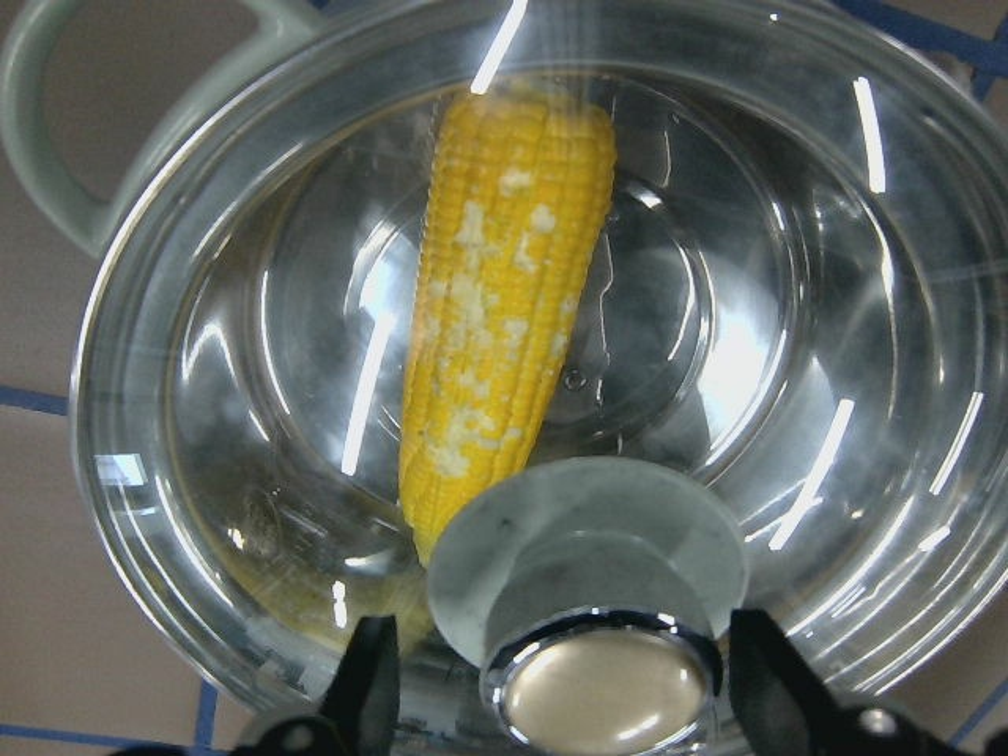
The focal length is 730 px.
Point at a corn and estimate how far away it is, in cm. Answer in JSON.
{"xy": [523, 156], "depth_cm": 18.5}
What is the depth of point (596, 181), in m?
0.193
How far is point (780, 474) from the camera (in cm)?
26.1
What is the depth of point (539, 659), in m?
0.130
